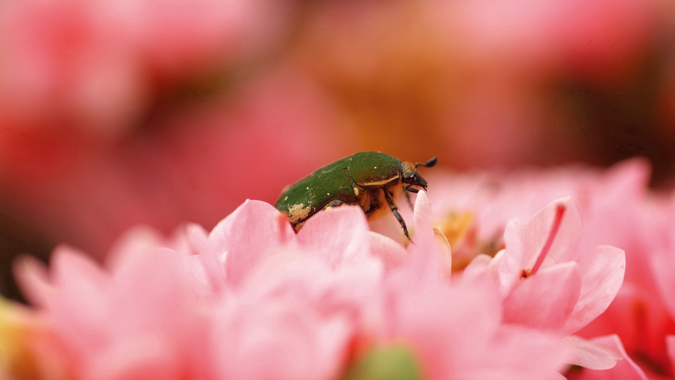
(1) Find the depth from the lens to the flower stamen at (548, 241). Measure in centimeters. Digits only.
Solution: 7.2
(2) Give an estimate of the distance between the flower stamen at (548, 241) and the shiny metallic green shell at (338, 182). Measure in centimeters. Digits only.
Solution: 2.0
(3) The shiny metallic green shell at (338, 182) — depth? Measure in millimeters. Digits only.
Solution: 84
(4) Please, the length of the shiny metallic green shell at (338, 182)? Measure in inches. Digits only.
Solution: 0.5
